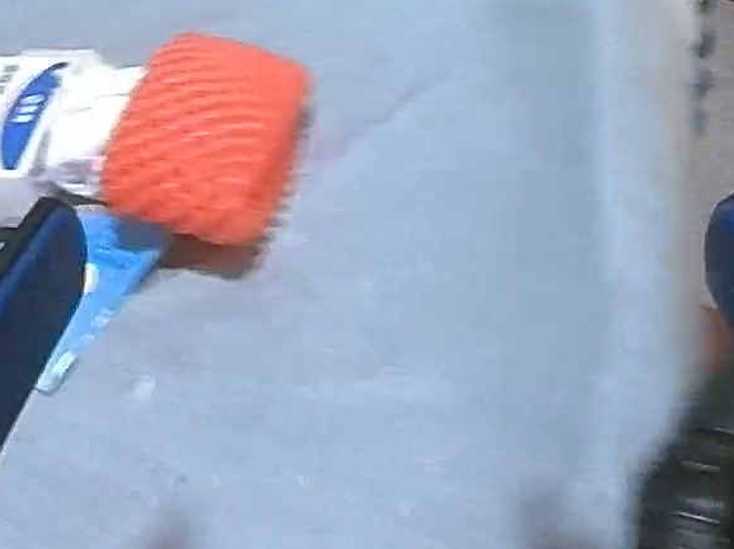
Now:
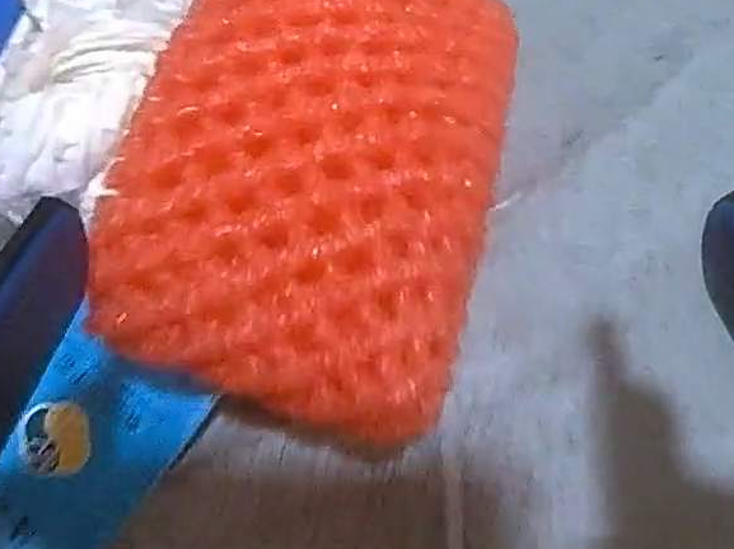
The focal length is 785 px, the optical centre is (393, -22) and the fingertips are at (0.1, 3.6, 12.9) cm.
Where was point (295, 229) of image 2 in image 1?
[189, 171]
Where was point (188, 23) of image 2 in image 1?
[141, 83]
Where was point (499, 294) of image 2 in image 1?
[298, 206]
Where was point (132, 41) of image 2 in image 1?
[115, 93]
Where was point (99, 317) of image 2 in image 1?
[106, 212]
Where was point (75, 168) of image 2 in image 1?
[90, 150]
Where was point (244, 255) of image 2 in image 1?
[166, 182]
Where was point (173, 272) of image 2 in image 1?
[135, 190]
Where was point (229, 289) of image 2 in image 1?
[160, 197]
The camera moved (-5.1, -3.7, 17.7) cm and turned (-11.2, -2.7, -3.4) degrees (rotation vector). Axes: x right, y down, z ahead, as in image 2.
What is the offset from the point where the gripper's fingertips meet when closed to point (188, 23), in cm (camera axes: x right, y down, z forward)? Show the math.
In image 1: (141, 83)
Lens distortion: too large to triangulate
Depth by eye ~ 15.3 cm
Right of the camera = (x - centre x) * depth / focal length = (188 - 393) * 15.3 / 785 = -4.0 cm
Down from the camera = (y - centre y) * depth / focal length = (23 - (-22)) * 15.3 / 785 = 0.9 cm
From the fingertips = (right, down, depth) - fingertips = (-4.0, 0.9, 15.3) - (0.1, 3.6, 12.9) = (-4.1, -2.7, 2.4) cm
Between the fingers? no
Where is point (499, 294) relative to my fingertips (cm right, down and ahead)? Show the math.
In image 1: (298, 206)
Lens distortion: significant, but it mostly cancels in the depth
Corrected for the turn = (298, 206) rotated by (11.2, 2.7, 3.4) degrees = (330, 41)
Parallax in y = 41 - 294 = -253 px
Pixels from centre = 41 - (-22) = 63 px
Depth = (focal length * move down - pixels from centre * move ahead) / parallax = (785 * (-3.7) - 63 * 17.7) / (-253) = (-2904.5 - 1115.1) / (-253) = -4019.6 / (-253) = 15.9 cm
Right of the camera ~ 2.3 cm
Down from the camera ~ 6.8 cm
From the fingertips = (right, down, depth) - fingertips = (2.3, 6.8, 15.9) - (0.1, 3.6, 12.9) = (2.2, 3.2, 3.0) cm
Between the fingers? no
